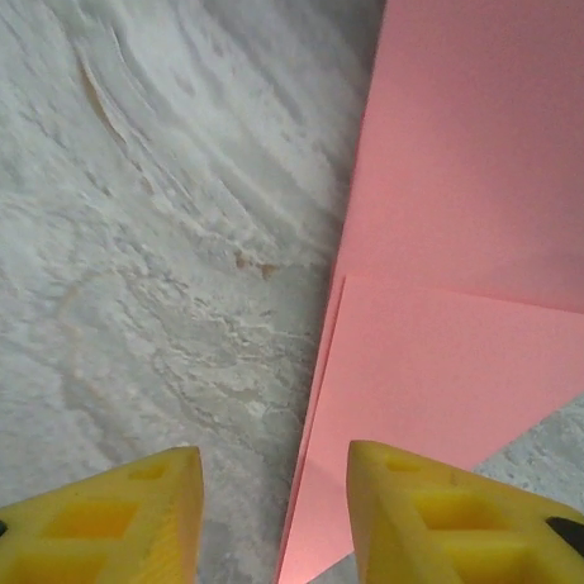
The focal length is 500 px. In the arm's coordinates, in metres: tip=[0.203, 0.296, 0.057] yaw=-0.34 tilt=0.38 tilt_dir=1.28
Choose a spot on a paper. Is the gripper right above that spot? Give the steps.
Paper: at (503, 272)
Where the gripper would land: (278, 399)
Error right in the picture ≈ 0.061 m
Error up in the picture ≈ 0.034 m
Picture right, in the arm's axes = (cos(yaw), sin(yaw)) = (cos(-0.34), sin(-0.34)) = (0.943, -0.333)
Picture up, in the arm's axes = (-sin(yaw), cos(yaw)) = (0.333, 0.943)
Move = error right × picture right + error up × picture up = 0.061 × (0.943, -0.333) + 0.034 × (0.333, 0.943) = (0.069, 0.012) m
Goal = tip + move = (0.203, 0.296) + (0.069, 0.012) = (0.272, 0.308) m
Distance to move = √(0.069² + 0.012²) = 0.070 m
Lined up (within 0.02 m)? 0.070 ≥ 0.02, so no
